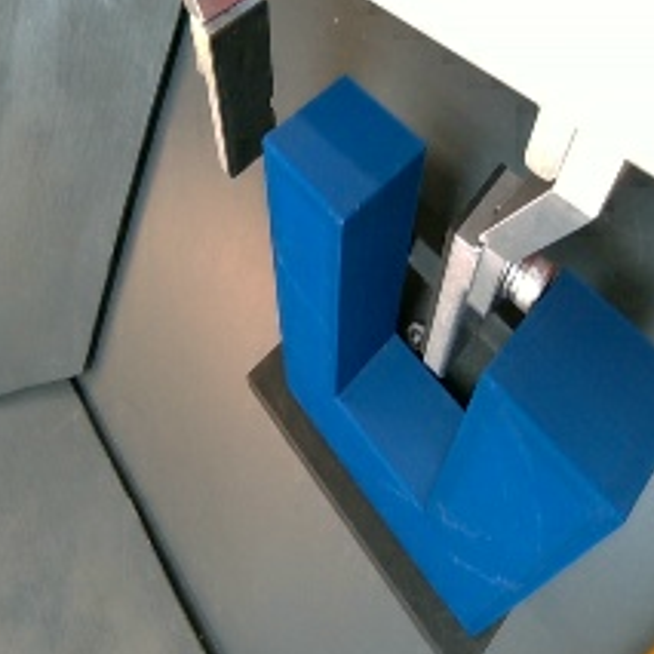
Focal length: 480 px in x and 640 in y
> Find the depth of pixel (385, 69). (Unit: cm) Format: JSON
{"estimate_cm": 20.5}
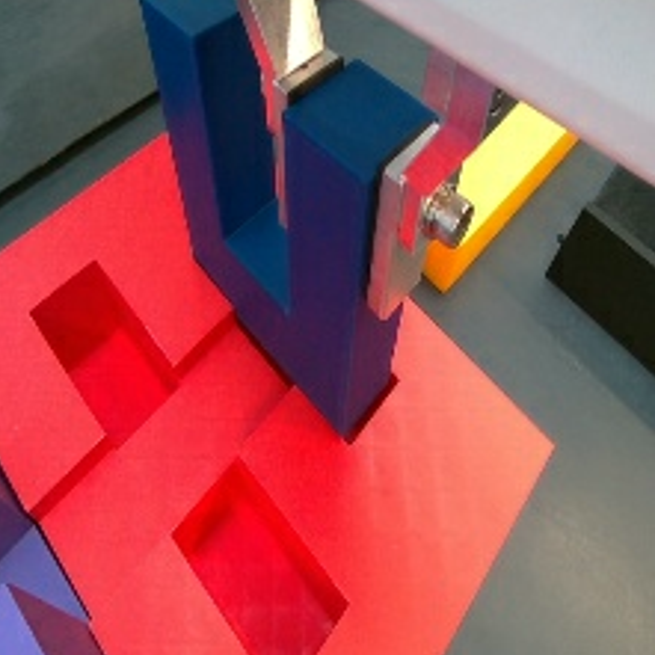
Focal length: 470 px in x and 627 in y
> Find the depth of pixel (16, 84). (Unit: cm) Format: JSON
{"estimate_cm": 29.3}
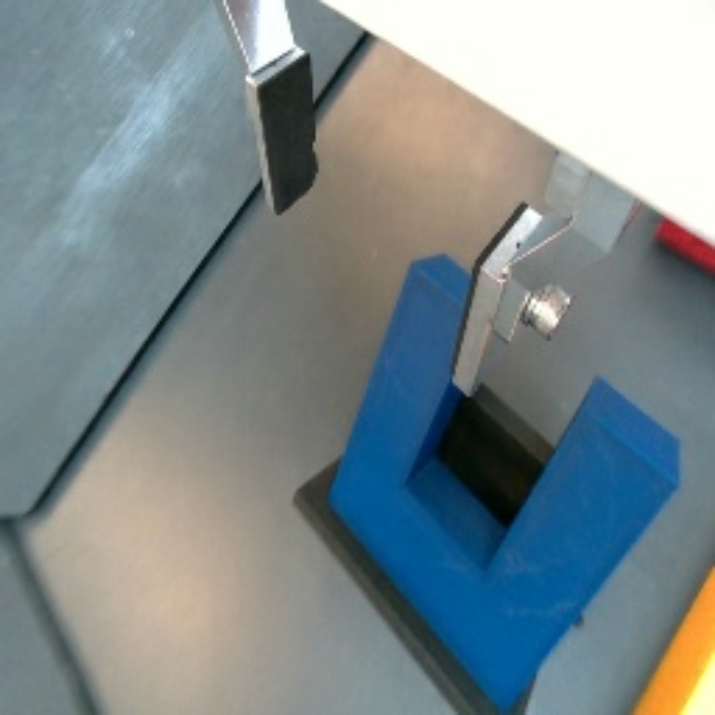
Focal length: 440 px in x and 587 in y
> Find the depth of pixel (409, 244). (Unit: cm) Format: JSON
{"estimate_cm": 27.5}
